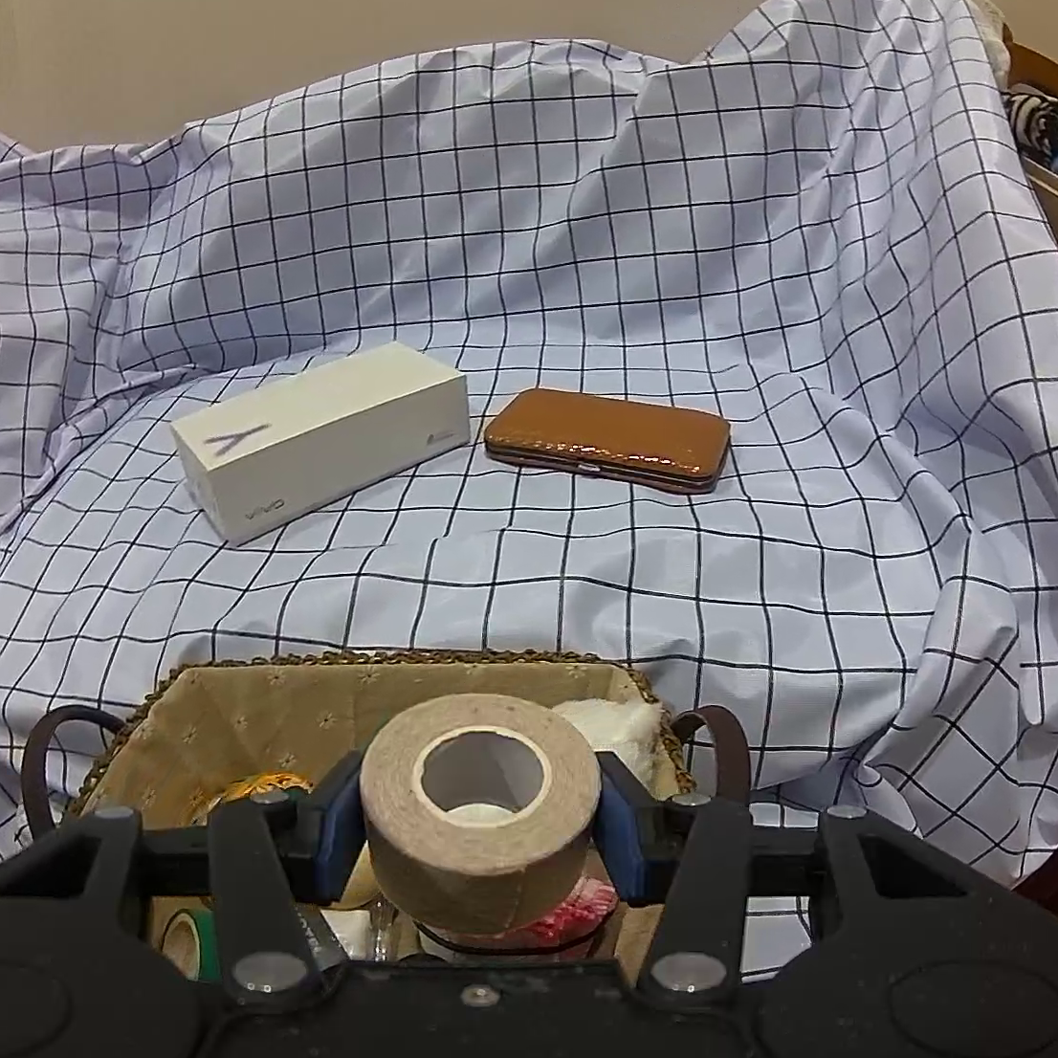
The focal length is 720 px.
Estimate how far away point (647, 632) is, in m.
0.33
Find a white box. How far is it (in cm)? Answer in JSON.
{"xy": [272, 453], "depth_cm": 39.9}
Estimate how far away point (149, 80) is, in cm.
51.2
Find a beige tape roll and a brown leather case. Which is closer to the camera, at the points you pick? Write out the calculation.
Beige tape roll: at (478, 790), depth ≈ 13.8 cm
Brown leather case: at (654, 445), depth ≈ 42.6 cm
Comparison: 13.8 < 42.6
Answer: beige tape roll
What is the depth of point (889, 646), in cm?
31.4
